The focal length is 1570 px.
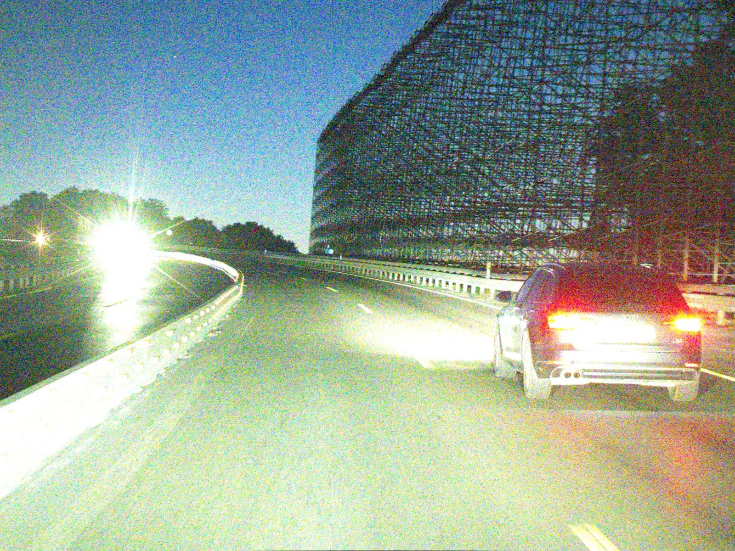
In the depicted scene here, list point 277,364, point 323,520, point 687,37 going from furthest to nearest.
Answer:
1. point 687,37
2. point 277,364
3. point 323,520

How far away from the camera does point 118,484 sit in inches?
411

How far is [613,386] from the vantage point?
14691 millimetres

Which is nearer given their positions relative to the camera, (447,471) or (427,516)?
(427,516)

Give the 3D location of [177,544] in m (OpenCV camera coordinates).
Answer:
(-1.00, 1.41, 8.29)

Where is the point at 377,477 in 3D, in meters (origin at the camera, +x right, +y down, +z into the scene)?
(0.07, 1.38, 10.85)

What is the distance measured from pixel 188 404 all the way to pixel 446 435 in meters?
3.32

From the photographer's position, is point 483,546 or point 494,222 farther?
point 494,222

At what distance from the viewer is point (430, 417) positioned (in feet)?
48.8

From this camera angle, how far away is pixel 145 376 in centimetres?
1666

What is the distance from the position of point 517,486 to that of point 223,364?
10635 millimetres

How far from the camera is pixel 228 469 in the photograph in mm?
11199

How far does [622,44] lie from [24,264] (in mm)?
23460

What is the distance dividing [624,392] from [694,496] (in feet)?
14.0

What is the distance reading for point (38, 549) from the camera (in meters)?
8.11

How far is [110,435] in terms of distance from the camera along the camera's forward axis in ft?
42.5

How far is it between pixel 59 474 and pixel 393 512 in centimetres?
259

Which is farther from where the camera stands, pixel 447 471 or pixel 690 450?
pixel 690 450

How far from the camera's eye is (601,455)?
12324 mm

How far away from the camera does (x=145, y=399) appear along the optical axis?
16.0m

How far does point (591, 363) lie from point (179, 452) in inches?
172

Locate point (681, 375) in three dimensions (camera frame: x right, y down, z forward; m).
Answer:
(2.89, 0.91, 14.50)

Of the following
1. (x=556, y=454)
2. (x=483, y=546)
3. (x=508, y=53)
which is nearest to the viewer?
(x=483, y=546)
